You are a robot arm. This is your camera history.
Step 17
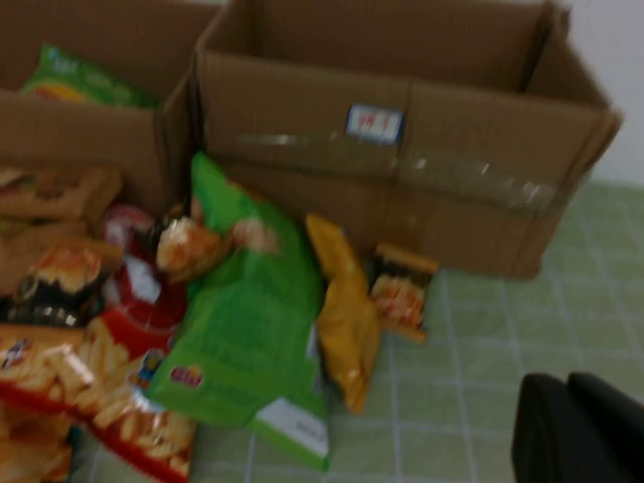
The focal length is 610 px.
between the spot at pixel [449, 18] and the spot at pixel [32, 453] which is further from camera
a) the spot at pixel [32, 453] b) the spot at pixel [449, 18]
b
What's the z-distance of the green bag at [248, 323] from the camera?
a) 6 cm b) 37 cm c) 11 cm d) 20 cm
b
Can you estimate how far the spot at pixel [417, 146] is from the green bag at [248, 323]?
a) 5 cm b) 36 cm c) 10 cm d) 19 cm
d
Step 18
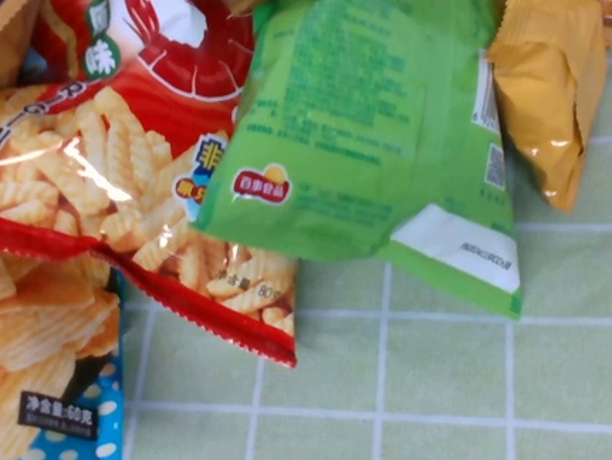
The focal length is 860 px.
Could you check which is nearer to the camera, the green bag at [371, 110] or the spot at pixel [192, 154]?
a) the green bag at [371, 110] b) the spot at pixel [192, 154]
a
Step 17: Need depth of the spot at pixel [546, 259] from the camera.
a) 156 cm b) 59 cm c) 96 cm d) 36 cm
b
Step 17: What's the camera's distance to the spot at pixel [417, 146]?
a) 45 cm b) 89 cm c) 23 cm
a
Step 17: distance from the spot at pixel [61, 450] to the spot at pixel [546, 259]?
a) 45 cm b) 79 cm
a
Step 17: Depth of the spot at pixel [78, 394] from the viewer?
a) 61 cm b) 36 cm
b
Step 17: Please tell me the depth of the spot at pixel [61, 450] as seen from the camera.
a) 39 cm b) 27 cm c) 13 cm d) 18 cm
a
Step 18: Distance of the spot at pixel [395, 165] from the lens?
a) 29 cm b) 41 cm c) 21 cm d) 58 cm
a
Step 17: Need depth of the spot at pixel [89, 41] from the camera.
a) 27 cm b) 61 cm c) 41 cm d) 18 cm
b
